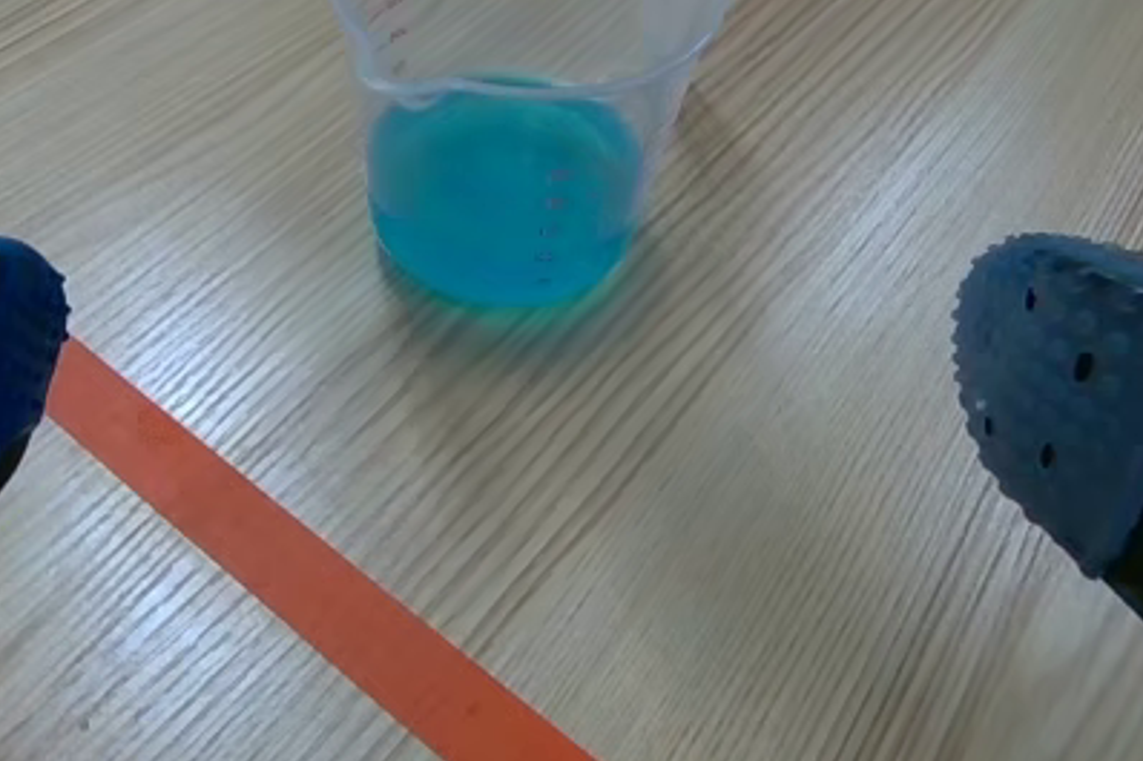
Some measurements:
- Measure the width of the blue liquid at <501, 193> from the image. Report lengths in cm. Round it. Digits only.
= 7
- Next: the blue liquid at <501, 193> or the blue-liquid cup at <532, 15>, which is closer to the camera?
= blue liquid
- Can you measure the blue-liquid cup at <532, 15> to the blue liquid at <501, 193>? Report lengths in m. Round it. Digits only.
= 0.07
